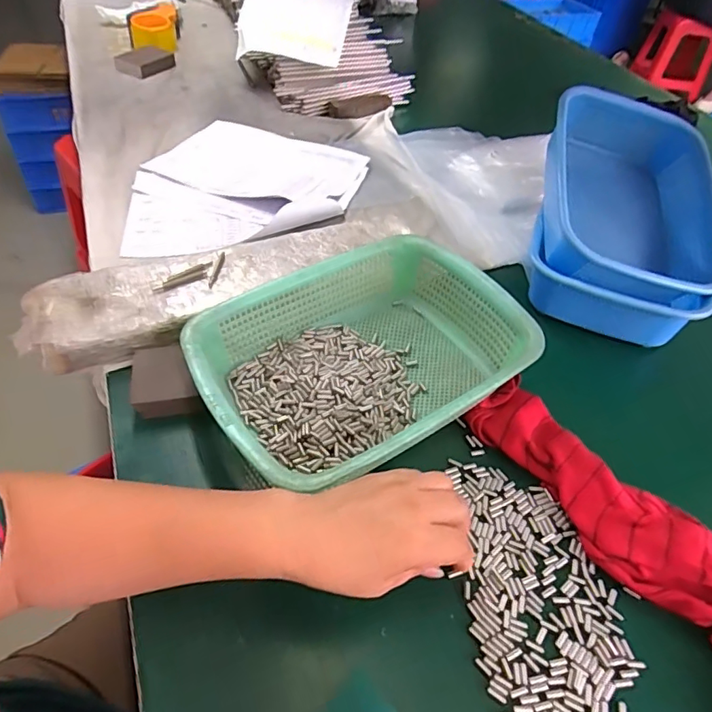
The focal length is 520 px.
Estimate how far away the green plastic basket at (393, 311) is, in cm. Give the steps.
Edges: (217, 426), (511, 294)
Real size ≈ 31.2 cm
Size in pixels = √((511 − 217)² + (426 − 294)²) = 322 px
Distance = focal length × real size ÷ size in pixels = 520 × 31.2 ÷ 322 = 50.4 cm
